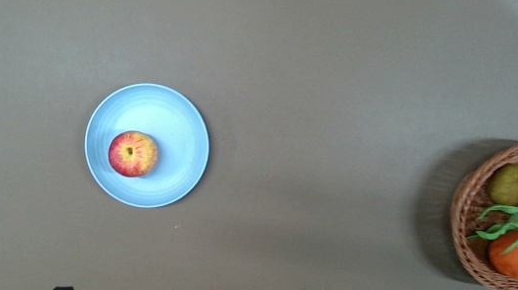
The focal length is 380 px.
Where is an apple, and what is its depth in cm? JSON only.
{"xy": [133, 153], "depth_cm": 57.5}
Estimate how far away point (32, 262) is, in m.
0.662
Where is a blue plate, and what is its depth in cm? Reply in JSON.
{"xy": [151, 108], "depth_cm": 62.6}
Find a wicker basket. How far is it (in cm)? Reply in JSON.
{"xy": [472, 198], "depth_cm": 57.6}
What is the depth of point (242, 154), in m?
0.637
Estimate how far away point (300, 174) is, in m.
0.640
